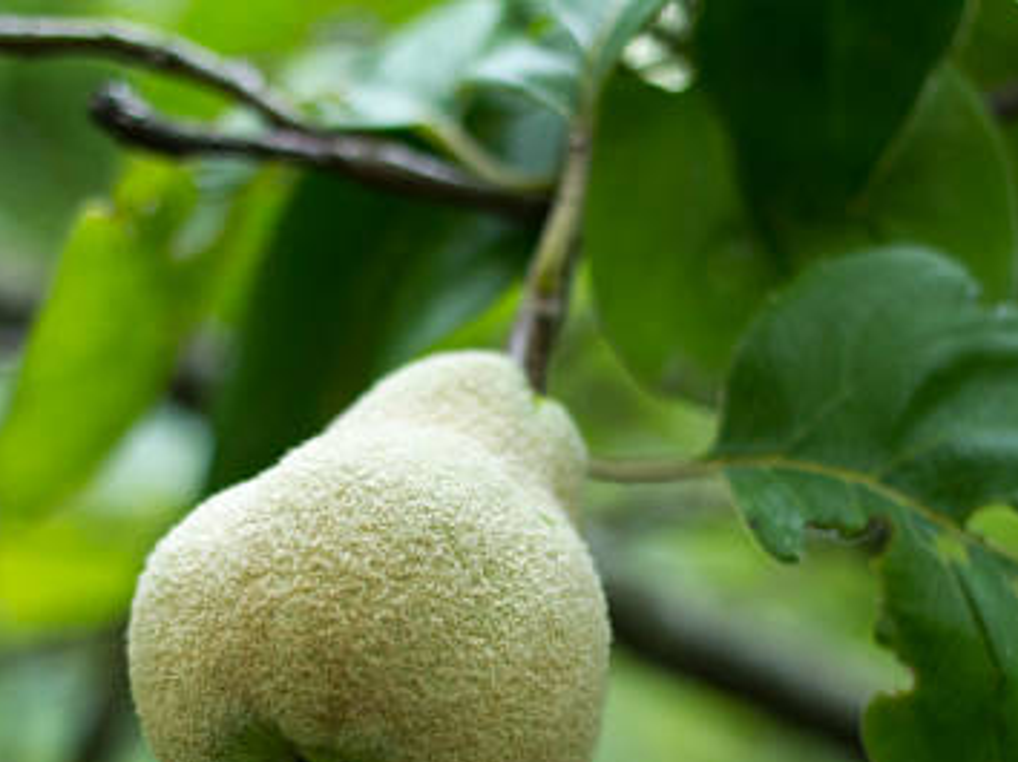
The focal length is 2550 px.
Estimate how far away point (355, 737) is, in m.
0.299
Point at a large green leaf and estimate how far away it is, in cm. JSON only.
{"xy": [970, 599], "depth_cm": 33.8}
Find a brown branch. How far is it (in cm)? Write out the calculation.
Location: (314, 153)
Edges: (90, 107), (544, 199)
Size in the image = sqrt((544 - 90)^2 + (199 - 107)^2) = 463 px
True size: about 6.9 cm
Depth = focal length * true size / size in the image = 2550 * 6.9 / 463 = 38.0 cm
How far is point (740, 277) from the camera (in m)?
0.402
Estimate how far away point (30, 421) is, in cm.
45.2
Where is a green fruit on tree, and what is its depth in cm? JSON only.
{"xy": [383, 639], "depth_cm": 29.9}
